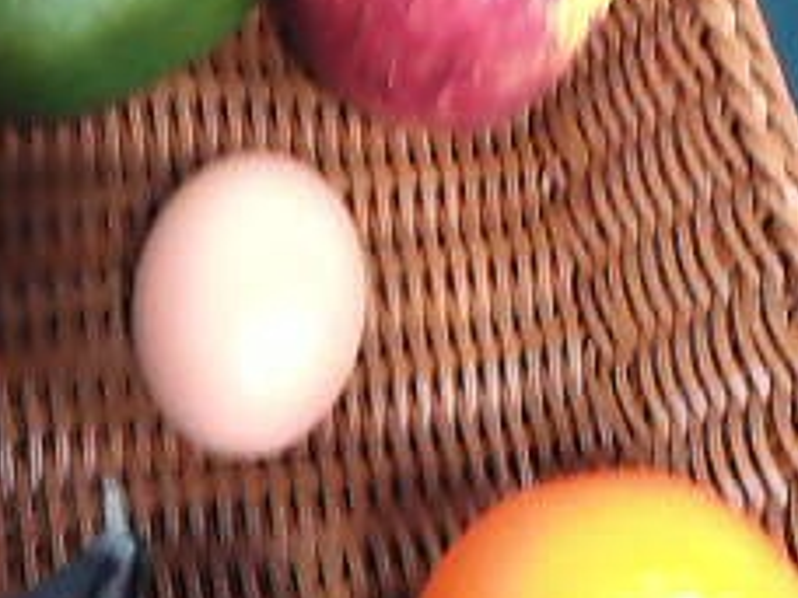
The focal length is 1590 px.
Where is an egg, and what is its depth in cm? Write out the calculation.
Pixel: (250, 260)
Edges: (250, 155), (250, 456)
Size in the image = 456 - 155 = 301 px
Real size ~ 5.8 cm
Distance from the camera = focal length * real size / size in the image = 1590 * 5.8 / 301 = 30.6 cm
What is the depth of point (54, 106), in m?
0.31
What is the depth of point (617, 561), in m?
0.27
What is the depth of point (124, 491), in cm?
30.6
